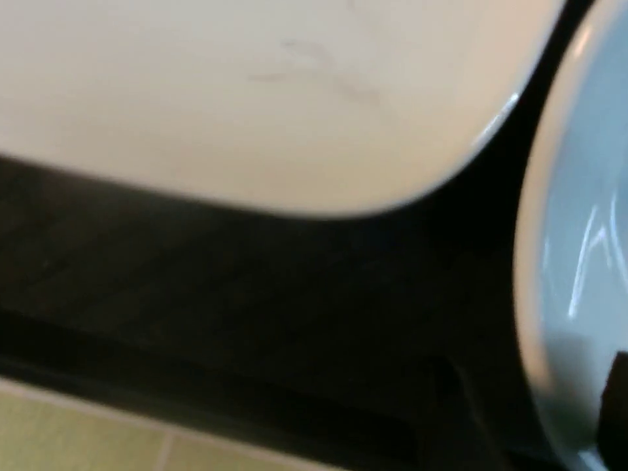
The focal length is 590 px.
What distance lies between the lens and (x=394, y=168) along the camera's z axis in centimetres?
13.3

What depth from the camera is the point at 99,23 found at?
135 mm

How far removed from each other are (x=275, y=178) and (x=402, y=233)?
0.115 feet

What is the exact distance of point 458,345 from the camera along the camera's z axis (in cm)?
15.4

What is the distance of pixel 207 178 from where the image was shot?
0.445ft

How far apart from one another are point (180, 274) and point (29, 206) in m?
0.040

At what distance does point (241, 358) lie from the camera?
157mm

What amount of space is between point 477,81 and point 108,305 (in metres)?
0.105

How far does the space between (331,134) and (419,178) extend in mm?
23

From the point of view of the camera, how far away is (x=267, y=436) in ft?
0.510

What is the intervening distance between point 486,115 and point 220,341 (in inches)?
3.40

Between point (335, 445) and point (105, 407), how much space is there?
62 millimetres

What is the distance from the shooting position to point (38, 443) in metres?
0.161

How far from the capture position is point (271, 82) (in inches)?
5.38

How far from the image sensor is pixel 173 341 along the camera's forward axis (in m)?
0.156

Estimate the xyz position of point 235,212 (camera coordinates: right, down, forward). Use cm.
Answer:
(-1.9, -0.6, 14.7)

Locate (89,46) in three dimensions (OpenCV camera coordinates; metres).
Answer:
(-0.051, -0.042, 0.136)

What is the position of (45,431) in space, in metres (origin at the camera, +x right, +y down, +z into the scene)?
(-0.072, 0.053, 0.160)
